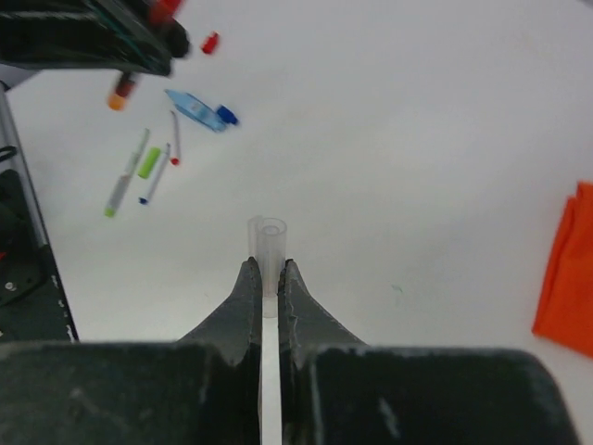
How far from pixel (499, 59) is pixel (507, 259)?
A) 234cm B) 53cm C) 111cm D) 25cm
D)

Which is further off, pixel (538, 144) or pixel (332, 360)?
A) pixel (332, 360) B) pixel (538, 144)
B)

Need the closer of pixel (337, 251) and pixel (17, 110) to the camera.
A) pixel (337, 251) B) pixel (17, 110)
A)

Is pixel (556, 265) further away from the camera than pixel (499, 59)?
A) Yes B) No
B)

